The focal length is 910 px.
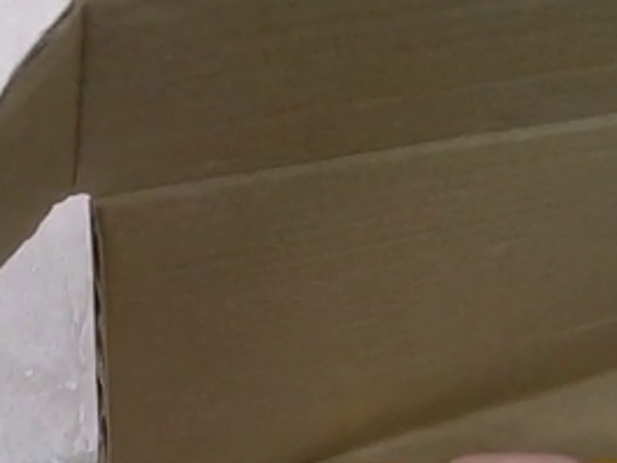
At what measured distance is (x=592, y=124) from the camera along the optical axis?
14.1cm

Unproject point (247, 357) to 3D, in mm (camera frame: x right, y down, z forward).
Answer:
(-11, 23, 166)

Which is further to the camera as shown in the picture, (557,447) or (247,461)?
(557,447)

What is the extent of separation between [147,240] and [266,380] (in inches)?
2.59

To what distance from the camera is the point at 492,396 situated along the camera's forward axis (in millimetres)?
251

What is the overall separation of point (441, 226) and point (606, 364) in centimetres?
13.6

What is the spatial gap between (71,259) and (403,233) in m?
0.14

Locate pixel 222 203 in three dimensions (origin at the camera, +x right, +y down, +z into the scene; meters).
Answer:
(-0.011, -0.004, 0.120)

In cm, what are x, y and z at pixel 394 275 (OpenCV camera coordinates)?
(1.4, 0.8, 16.1)

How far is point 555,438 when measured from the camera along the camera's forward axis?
0.861ft

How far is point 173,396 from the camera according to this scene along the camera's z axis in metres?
0.17

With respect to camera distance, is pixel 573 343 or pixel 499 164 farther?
pixel 573 343

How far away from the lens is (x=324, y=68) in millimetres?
105

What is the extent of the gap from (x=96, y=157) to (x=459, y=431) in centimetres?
17.9

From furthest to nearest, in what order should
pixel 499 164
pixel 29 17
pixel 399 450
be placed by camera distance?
pixel 29 17 → pixel 399 450 → pixel 499 164

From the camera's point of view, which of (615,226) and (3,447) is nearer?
(615,226)

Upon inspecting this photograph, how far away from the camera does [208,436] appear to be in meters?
0.19

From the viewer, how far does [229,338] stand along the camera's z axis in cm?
15.6

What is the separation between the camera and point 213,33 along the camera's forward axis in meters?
0.09

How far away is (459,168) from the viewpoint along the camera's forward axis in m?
0.14

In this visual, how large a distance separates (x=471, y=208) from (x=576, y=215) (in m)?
0.03

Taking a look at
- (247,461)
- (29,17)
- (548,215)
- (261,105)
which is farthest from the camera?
(29,17)

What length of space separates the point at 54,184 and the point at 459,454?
7.04 inches
